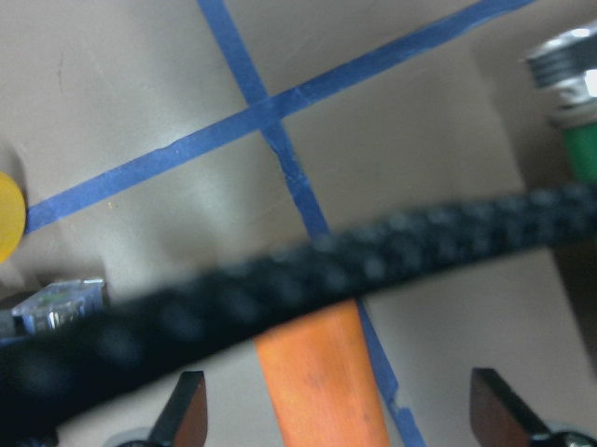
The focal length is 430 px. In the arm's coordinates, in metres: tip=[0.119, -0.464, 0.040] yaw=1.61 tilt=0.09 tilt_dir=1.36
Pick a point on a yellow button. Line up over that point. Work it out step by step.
Yellow button: pixel (11, 196)
Where the gripper would land: (324, 348)
Error right in the image ≈ -0.128 m
Error up in the image ≈ 0.069 m
Image right, in the arm's axes = (cos(yaw), sin(yaw)) = (cos(1.61), sin(1.61)) = (-0.039, 0.999)
Image up, in the arm's axes = (-sin(yaw), cos(yaw)) = (-0.999, -0.039)
Move = error right × image right + error up × image up = -0.128 × (-0.039, 0.999) + 0.069 × (-0.999, -0.039) = (-0.064, -0.131) m
Goal = tip + move = (0.119, -0.464) + (-0.064, -0.131) = (0.055, -0.595) m
Distance to move = √((-0.064)² + (-0.131)²) = 0.146 m
Lined up already (within 0.02 m)? 0.146 ≥ 0.02, so no
